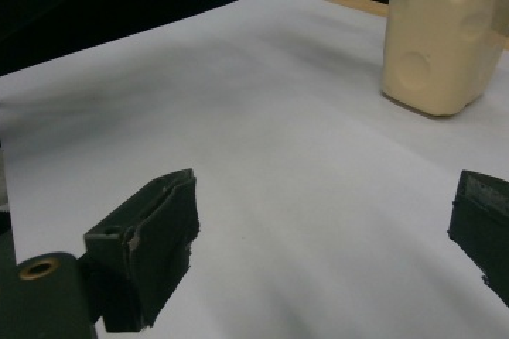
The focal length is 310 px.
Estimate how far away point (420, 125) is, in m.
0.275
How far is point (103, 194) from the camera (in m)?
0.250
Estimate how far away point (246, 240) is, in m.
0.207
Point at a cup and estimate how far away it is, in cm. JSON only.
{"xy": [441, 54], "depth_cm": 23.4}
